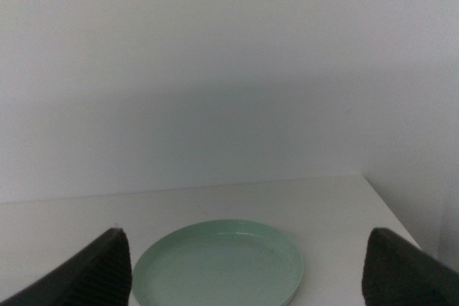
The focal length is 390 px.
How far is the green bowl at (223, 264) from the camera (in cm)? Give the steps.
True span: about 19.2 cm
Opposite edges: (136, 264), (302, 264)
Apparent span = 302 - 136 = 166 px
Distance from the camera = focal length * true span / apparent span = 390 * 19.2 / 166 = 45.1 cm
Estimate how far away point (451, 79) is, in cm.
61.0
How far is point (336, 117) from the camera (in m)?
0.63
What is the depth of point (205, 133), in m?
0.65
